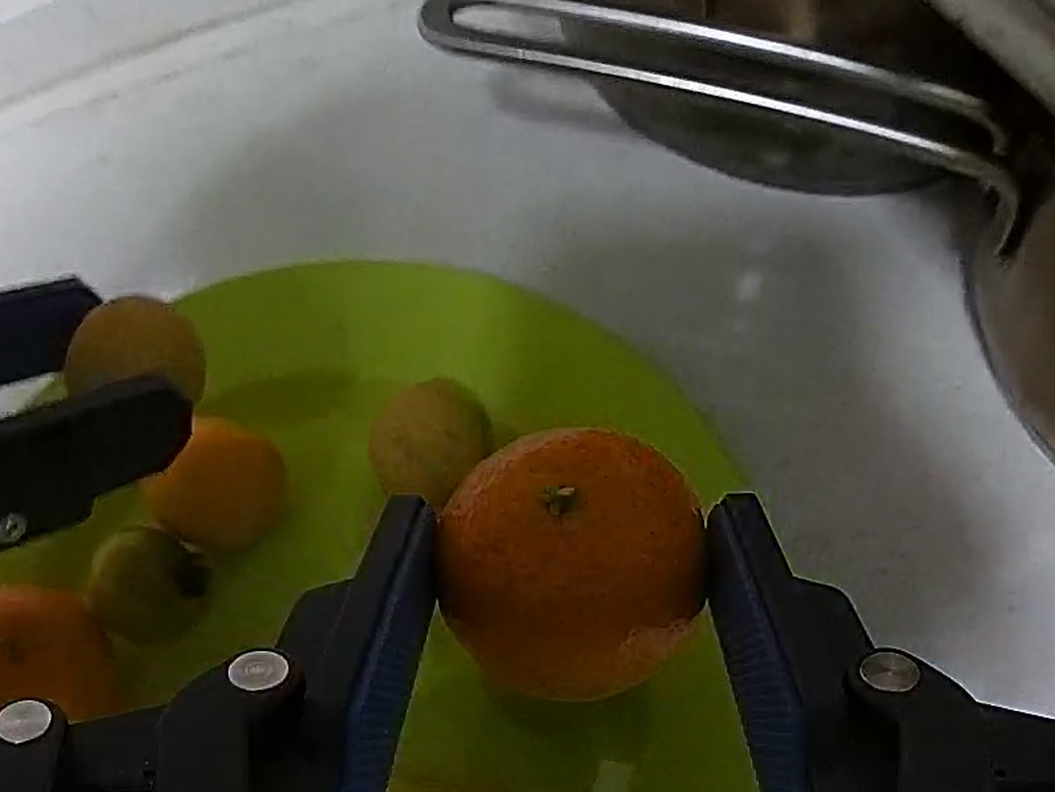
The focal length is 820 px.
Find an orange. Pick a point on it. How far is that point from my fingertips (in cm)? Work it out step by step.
Where the fingertips would meet: at (578, 521), depth ≈ 12.9 cm
Orange: at (569, 564), depth ≈ 10.3 cm
Forward = object depth - fingertip depth = 10.3 - 12.9 = -2.6 cm
Right of the fingertips ≈ -0.1 cm
Down from the fingertips ≈ -0.2 cm
Distance = √(forward² + right² + down²) = √((-2.6)² + (-0.1)² + (-0.2)²) = 2.6 cm
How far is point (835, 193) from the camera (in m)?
0.26
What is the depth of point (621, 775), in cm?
15.1
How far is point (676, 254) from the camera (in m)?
0.25
